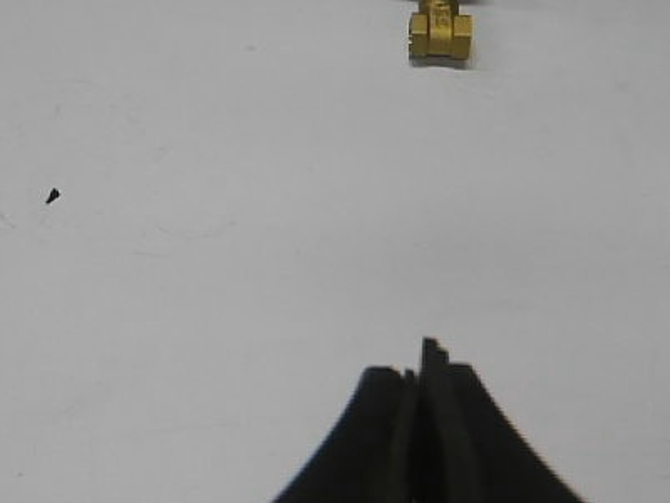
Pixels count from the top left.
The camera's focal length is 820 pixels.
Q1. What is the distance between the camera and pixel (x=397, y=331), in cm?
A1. 36.3 centimetres

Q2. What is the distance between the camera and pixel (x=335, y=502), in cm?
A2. 8.3 centimetres

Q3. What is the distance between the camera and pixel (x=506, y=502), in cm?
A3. 8.1 centimetres

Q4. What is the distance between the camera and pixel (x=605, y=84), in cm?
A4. 45.3 centimetres

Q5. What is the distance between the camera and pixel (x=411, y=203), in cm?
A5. 40.5 centimetres

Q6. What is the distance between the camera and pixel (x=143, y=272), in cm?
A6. 38.3 centimetres

